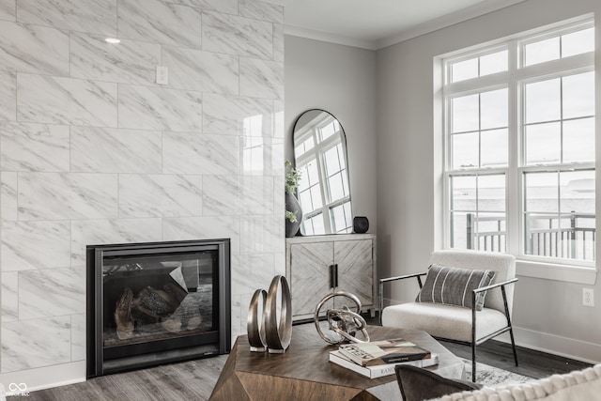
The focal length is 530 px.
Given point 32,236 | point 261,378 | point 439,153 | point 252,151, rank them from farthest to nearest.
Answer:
point 439,153, point 252,151, point 32,236, point 261,378

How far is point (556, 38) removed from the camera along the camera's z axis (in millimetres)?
3936

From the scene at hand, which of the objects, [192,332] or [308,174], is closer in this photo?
[192,332]

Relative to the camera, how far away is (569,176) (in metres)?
3.85

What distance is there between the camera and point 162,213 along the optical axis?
366 cm

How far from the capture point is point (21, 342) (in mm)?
3182

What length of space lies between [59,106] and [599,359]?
3.87 metres

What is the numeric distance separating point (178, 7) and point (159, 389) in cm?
254

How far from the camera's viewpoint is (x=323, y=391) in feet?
6.75

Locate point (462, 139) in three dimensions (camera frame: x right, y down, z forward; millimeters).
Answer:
(1430, -539, 4684)

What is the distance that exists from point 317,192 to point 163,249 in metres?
1.82

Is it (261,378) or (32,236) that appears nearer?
(261,378)

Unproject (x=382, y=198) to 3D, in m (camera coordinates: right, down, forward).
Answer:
(0.83, -0.02, 5.35)

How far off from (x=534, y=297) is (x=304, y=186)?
2.15 m

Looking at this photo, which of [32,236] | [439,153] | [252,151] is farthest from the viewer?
[439,153]

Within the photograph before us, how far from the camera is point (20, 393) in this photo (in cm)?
311

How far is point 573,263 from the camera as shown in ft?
12.5

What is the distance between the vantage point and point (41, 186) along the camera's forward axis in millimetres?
3252

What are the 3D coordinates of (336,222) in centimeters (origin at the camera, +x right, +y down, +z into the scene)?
(35, 21, 509)

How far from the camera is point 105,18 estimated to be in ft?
11.3

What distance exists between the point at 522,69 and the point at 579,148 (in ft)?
2.52

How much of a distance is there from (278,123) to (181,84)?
82 cm

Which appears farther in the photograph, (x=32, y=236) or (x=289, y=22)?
(x=289, y=22)
